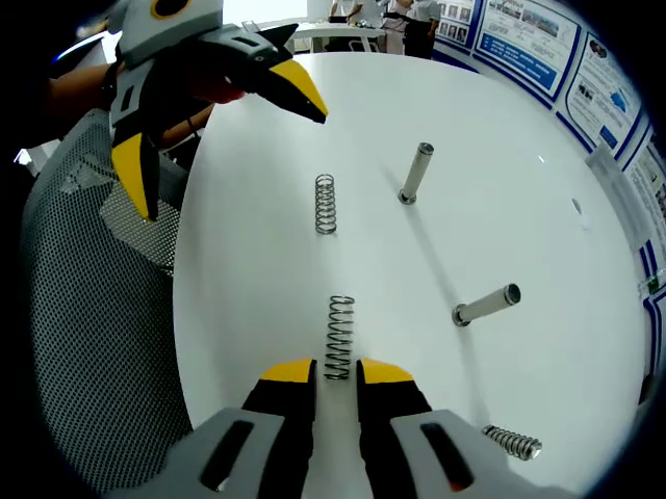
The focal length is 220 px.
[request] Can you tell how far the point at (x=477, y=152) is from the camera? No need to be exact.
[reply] Somewhere near 0.22 m.
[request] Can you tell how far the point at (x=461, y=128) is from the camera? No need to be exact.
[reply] Somewhere near 0.25 m.
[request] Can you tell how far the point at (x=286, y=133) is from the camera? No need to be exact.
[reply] Somewhere near 0.22 m.
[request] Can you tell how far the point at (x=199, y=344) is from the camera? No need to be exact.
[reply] Somewhere near 0.12 m.
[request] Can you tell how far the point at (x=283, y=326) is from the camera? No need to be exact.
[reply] Somewhere near 0.13 m.
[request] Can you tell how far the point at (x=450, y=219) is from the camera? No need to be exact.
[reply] Somewhere near 0.17 m.
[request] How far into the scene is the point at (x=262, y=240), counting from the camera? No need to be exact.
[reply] Estimated at 0.16 m.
